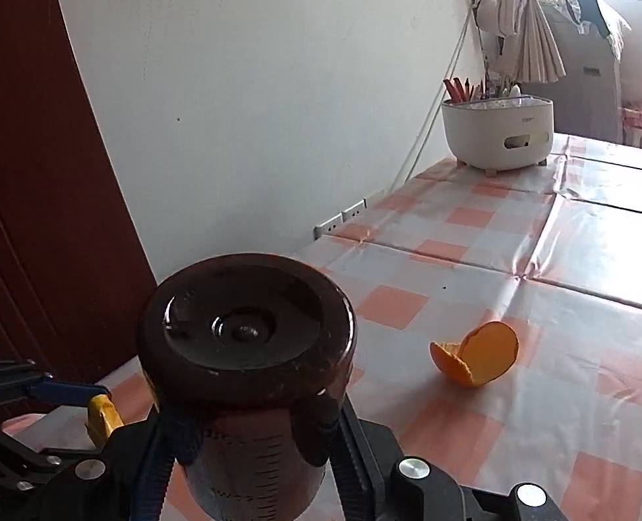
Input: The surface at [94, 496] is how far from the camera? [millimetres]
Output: About 61 millimetres
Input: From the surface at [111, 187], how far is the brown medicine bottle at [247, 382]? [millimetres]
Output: About 363 millimetres
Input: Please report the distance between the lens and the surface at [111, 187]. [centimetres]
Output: About 36.3 centimetres
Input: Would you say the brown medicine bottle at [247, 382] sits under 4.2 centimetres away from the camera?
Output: No
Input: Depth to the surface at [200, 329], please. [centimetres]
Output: About 8.3 centimetres
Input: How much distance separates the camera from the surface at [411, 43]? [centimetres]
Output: About 100.7 centimetres
